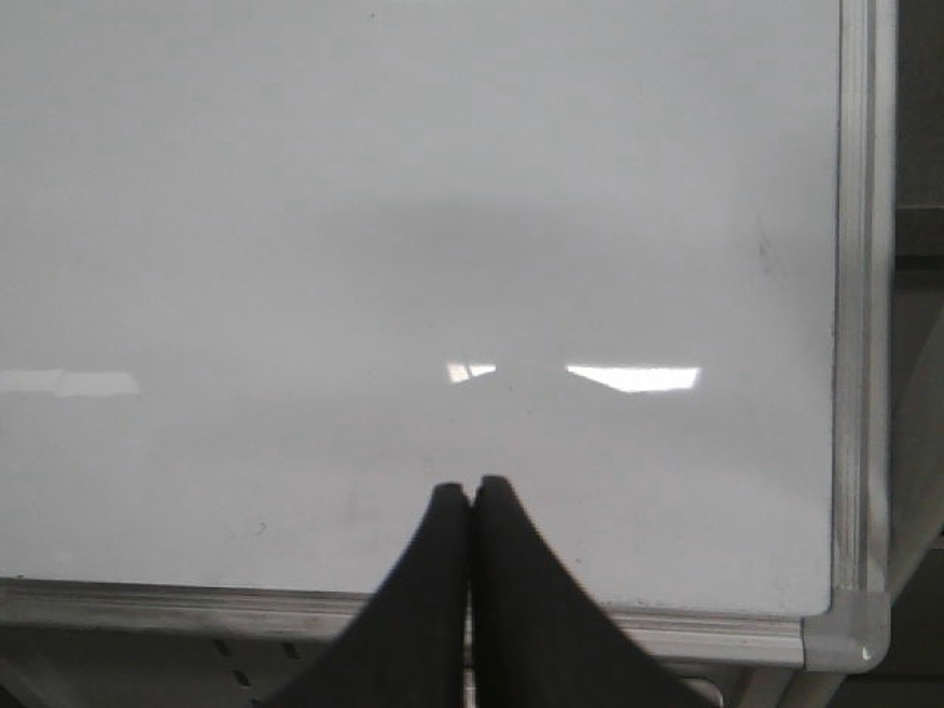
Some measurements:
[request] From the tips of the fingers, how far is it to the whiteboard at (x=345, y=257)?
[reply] approx. 18.9 centimeters
